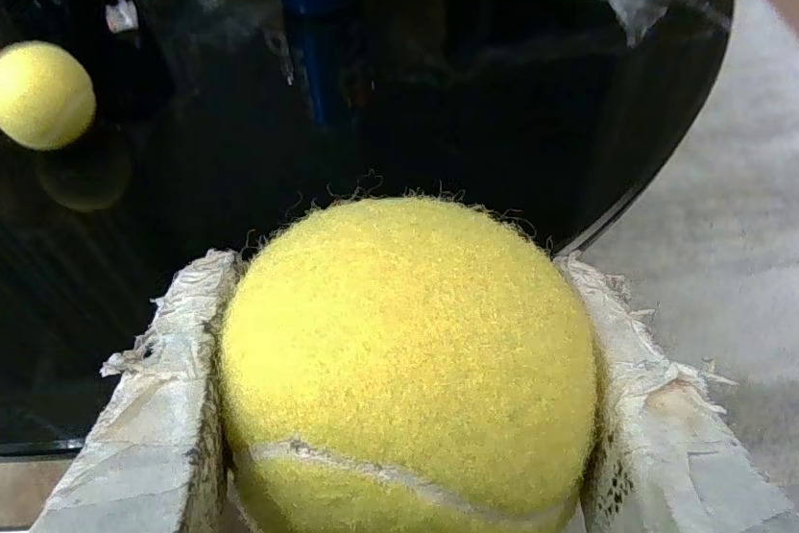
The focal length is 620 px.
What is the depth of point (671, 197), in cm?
87.2
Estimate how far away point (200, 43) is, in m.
0.47
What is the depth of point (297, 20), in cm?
47.7
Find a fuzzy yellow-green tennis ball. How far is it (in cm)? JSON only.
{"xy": [38, 96], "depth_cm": 38.6}
